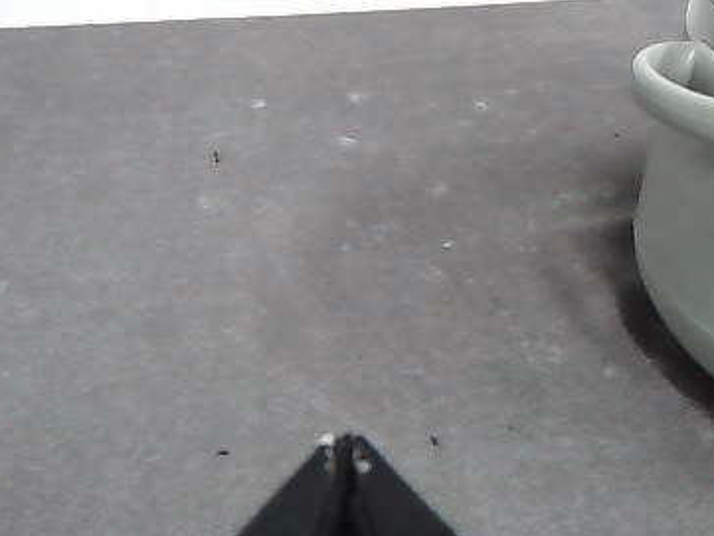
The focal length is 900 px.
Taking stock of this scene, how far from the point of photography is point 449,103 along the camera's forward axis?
575 mm

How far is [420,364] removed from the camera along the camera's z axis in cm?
34.3

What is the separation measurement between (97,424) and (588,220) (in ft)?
0.831

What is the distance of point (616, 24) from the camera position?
2.338ft

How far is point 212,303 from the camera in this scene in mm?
379

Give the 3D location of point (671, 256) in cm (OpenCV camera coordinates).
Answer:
(11.0, -0.4, 31.6)

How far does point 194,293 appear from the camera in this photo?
0.385m

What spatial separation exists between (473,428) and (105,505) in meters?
0.125

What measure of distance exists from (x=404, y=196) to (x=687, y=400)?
0.187 meters

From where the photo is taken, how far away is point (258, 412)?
31.9cm

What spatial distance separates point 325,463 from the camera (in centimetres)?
11.9

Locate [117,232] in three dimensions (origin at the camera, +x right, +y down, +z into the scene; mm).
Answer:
(-115, -17, 432)

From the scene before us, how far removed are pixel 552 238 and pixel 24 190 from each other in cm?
27.1

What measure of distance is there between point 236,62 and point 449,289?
0.328 meters

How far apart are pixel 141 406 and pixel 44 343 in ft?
0.198

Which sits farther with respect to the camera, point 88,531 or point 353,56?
point 353,56

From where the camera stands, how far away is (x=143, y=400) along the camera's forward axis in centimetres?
32.5

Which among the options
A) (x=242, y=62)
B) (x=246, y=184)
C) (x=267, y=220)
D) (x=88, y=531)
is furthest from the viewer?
(x=242, y=62)

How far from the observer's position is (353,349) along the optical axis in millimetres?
351

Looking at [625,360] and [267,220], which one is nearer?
[625,360]

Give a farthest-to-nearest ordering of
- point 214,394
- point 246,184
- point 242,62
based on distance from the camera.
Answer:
point 242,62, point 246,184, point 214,394

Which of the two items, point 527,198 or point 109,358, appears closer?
point 109,358

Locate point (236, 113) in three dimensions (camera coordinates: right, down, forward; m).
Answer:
(-0.075, -0.096, 0.561)
